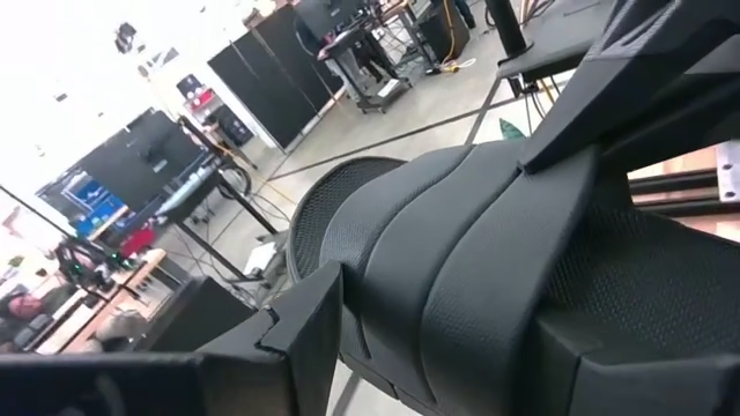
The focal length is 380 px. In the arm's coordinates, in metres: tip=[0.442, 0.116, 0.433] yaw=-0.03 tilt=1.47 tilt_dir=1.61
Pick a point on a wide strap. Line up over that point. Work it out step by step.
Wide strap: pixel (464, 254)
Going straight down, the gripper lands at: (408, 276)
Error right in the image ~ 0.020 m
Error up in the image ~ -0.016 m (as if seen from straight overhead; perspective puts the point's pixel above the landing spot)
Image right, in the arm's axes = (cos(yaw), sin(yaw)) = (cos(-0.03), sin(-0.03)) = (1.000, -0.030)
Image up, in the arm's axes = (-sin(yaw), cos(yaw)) = (0.030, 1.000)
Move = error right * image right + error up * image up = 0.020 * (1.000, -0.030) + (-0.016) * (0.030, 1.000) = (0.020, -0.017) m
Target = tip + move = (0.442, 0.116) + (0.020, -0.017) = (0.462, 0.099) m
Distance to move = sqrt(0.020**2 + (-0.017)**2) = 0.026 m
Lined up before the move (within 0.02 m)? 0.026 >= 0.02, so no
